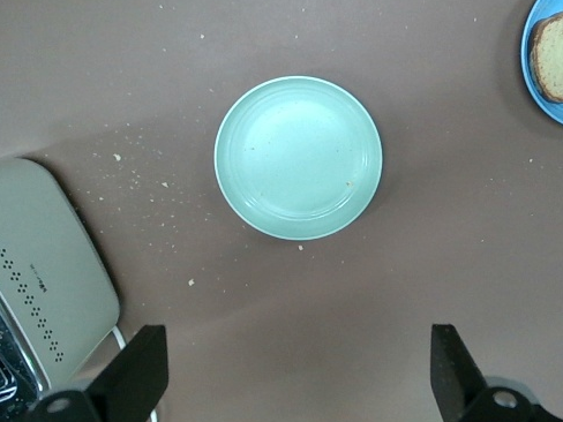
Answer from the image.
How far away is the toaster at column 37, row 299 from the hand's fingertips?
approx. 39.4cm
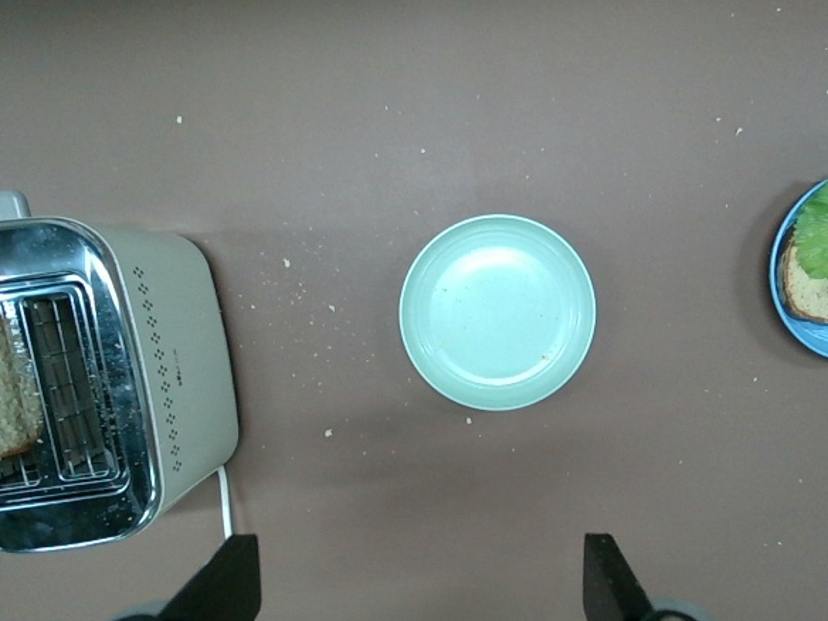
How far away is the mint-green plate at column 499, row 297 from the hand's fingertips?
approx. 42.5cm
